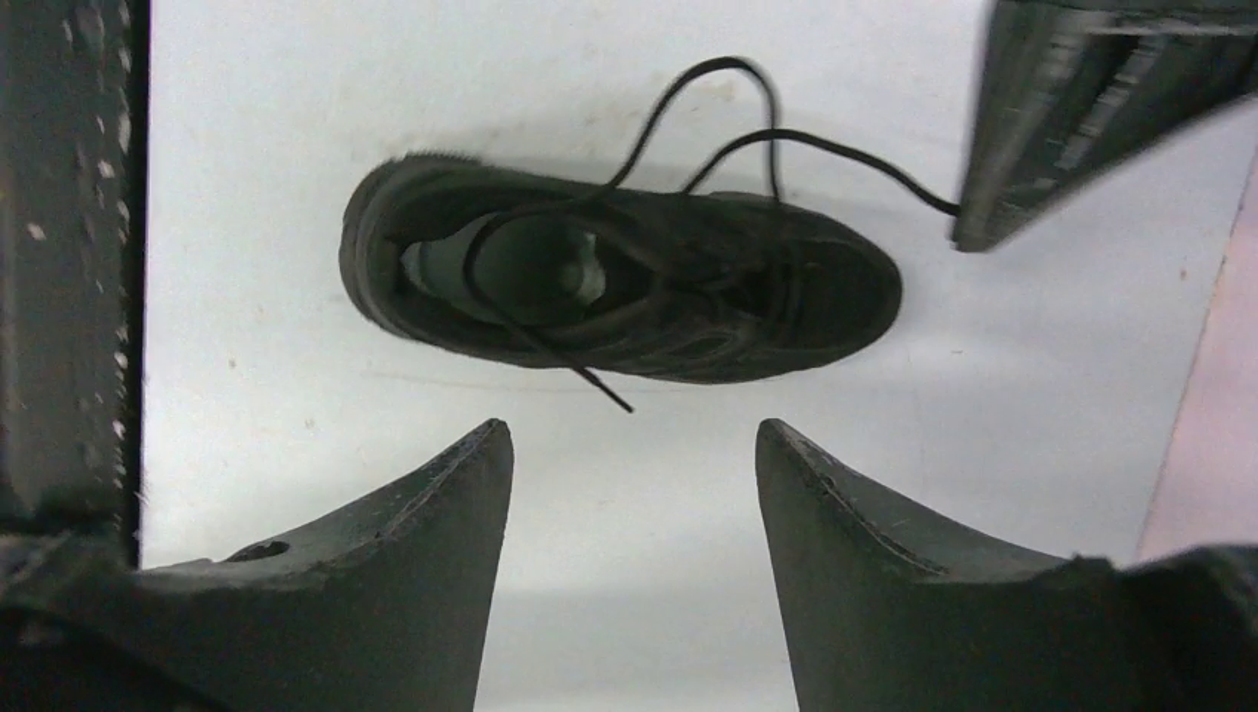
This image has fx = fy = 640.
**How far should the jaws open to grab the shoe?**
7.6 centimetres

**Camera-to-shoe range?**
Depth: 25.9 centimetres.

